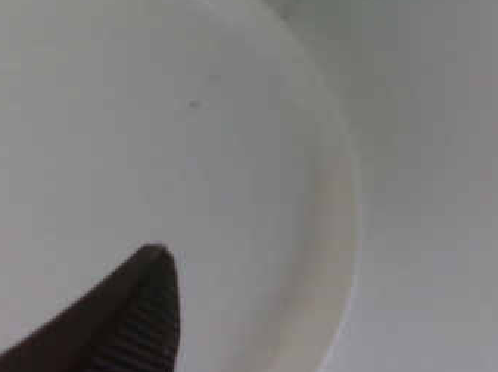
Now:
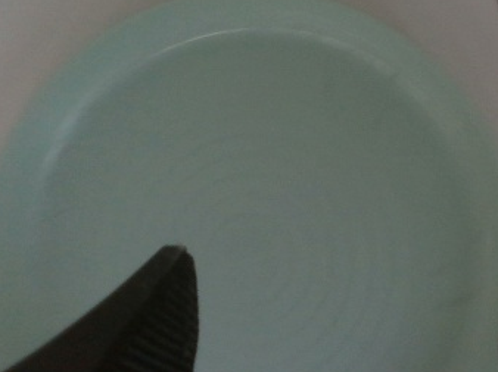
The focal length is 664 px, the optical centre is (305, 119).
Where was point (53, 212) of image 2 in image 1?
out of view
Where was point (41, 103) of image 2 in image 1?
out of view
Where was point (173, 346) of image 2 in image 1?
on the gripper
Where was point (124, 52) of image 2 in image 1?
out of view
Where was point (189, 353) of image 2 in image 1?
on the gripper
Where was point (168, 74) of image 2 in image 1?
out of view
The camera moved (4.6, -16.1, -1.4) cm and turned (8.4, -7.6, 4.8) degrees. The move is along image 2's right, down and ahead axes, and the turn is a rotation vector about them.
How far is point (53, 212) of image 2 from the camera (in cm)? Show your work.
Match in image 1: out of view, so can't triangulate
Depth by eye ≈ 24.5 cm
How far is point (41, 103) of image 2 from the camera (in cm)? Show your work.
Match in image 1: out of view, so can't triangulate
Depth by eye ≈ 24.7 cm
